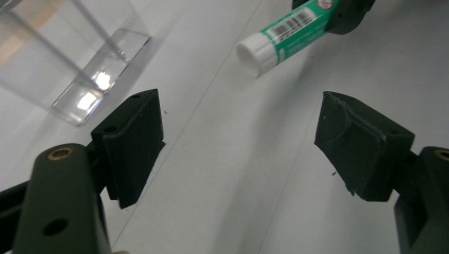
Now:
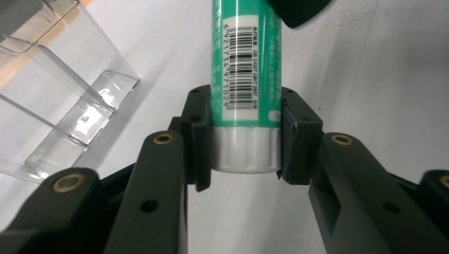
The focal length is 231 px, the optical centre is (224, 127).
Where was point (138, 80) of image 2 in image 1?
[149, 38]
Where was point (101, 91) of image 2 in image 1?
[117, 43]
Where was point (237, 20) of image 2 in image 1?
out of view
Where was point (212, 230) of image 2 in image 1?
[218, 155]
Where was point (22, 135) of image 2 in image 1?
[54, 75]
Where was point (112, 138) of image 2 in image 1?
[128, 86]
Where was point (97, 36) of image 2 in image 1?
out of view
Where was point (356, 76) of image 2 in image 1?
hidden
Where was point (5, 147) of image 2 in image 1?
[41, 84]
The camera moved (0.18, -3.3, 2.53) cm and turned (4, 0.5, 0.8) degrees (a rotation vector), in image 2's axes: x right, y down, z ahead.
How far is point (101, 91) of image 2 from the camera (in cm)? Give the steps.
In image 1: (117, 43)
Lens distortion: small
With the camera's turn undone = (117, 43) rotated by (-4, -0.5, -0.8) degrees = (116, 62)
Disparity in y = 62 − 91 = -29 px
Pixels from centre = 62 − 127 = -65 px
Depth = (focal length × move down − pixels from centre × move ahead) / disparity = (231 × (-3.3) − (-65) × 2.53) / (-29) = (-762.3 − (-164.45)) / (-29) = -597.85 / (-29) = 20.6 cm
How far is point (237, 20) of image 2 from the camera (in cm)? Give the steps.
In image 1: out of view, so can't triangulate
Depth by eye ≈ 9.0 cm
